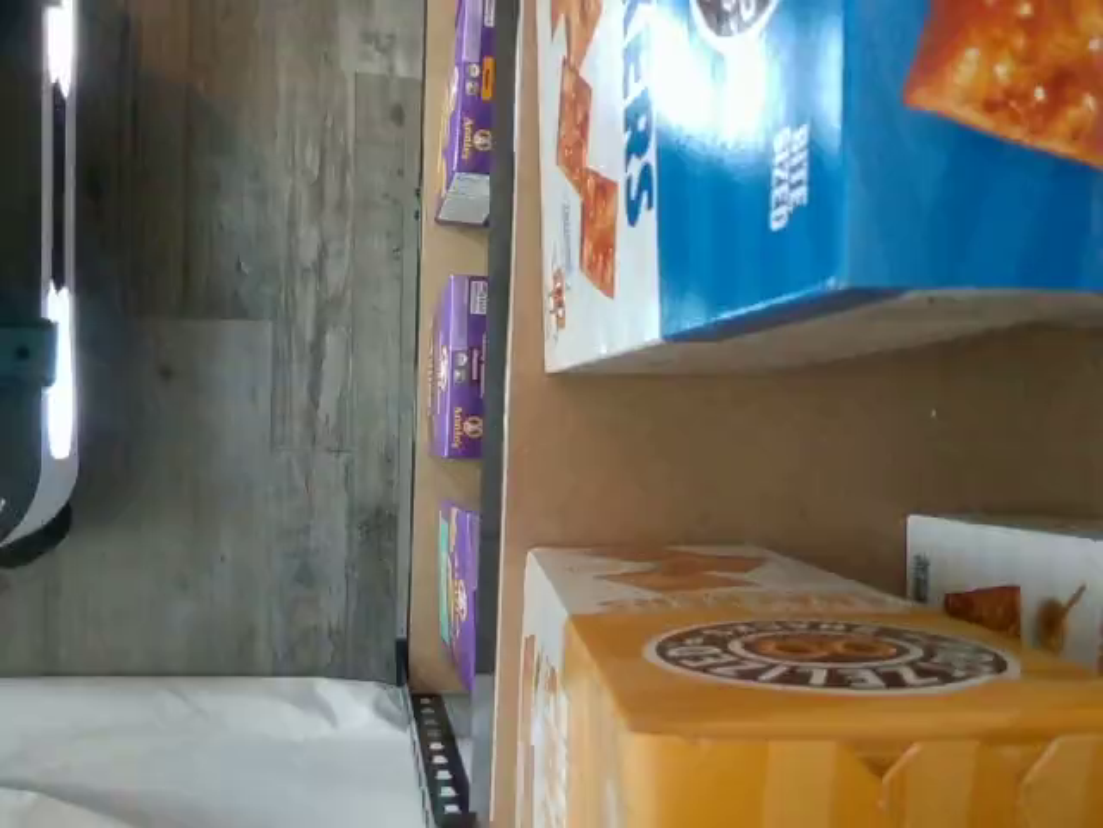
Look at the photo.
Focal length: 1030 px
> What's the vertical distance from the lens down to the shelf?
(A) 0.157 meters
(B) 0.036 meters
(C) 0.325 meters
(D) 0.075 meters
(C)
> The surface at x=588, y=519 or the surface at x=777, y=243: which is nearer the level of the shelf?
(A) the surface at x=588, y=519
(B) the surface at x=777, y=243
(A)
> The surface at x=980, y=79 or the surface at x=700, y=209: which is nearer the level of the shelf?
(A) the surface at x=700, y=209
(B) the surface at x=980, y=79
(A)
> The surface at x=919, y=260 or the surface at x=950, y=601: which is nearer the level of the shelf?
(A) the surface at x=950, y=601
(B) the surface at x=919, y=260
(A)
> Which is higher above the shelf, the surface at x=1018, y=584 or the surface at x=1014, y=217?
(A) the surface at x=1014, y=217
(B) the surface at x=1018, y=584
(A)
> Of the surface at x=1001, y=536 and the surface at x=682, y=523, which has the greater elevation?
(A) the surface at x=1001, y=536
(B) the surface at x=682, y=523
(A)
